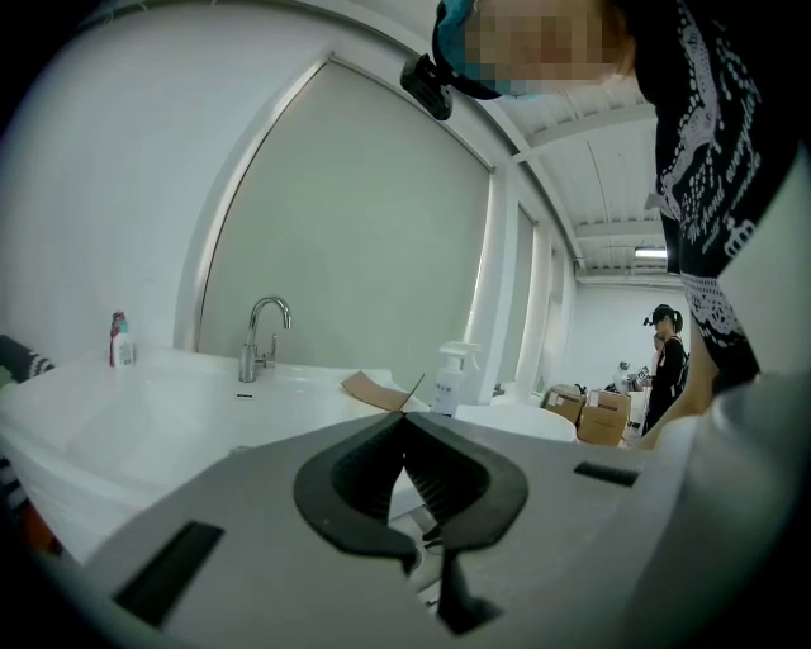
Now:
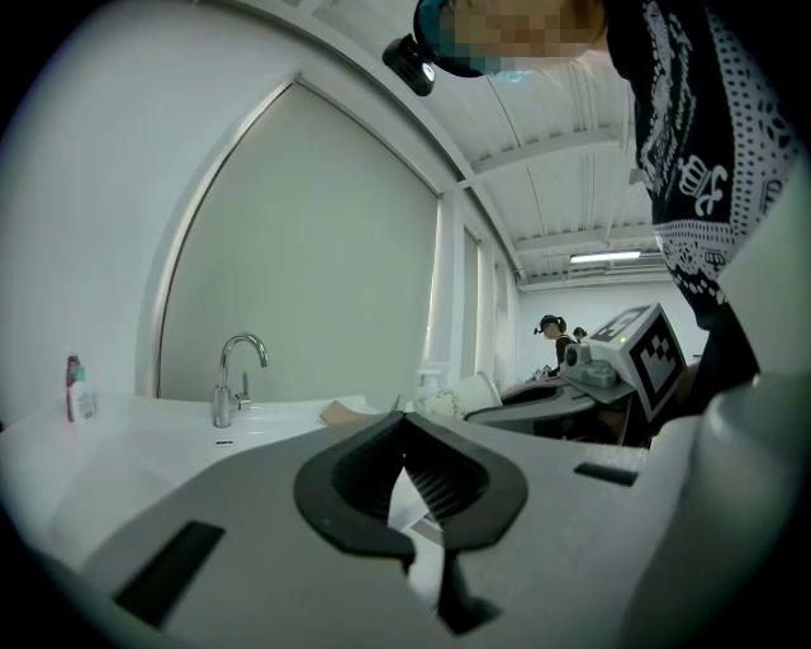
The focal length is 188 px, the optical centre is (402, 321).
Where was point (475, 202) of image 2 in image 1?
[532, 178]
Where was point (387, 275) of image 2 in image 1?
[429, 252]
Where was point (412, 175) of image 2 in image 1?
[461, 148]
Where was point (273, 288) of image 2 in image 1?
[309, 259]
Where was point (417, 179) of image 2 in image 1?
[467, 152]
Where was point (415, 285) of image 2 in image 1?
[460, 265]
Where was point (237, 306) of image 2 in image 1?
[274, 274]
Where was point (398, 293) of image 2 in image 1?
[441, 271]
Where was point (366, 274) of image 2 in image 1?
[407, 249]
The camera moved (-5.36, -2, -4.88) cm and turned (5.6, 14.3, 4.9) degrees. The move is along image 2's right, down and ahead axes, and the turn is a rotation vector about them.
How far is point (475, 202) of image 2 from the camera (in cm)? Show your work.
In image 1: (532, 178)
Lens distortion: too large to triangulate
Depth by eye ≈ 212.9 cm
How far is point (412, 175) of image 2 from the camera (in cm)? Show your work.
In image 1: (461, 148)
Lens distortion: too large to triangulate
Depth by eye ≈ 155.9 cm
